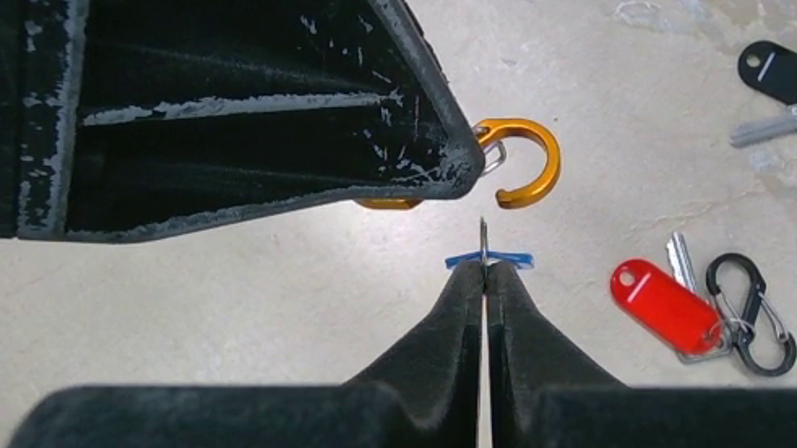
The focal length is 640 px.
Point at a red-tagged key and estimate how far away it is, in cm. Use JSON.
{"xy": [646, 294], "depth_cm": 26.1}
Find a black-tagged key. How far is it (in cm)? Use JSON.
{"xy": [773, 68], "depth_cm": 27.6}
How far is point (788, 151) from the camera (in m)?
0.271
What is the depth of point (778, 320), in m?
0.256
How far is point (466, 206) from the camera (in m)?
0.279
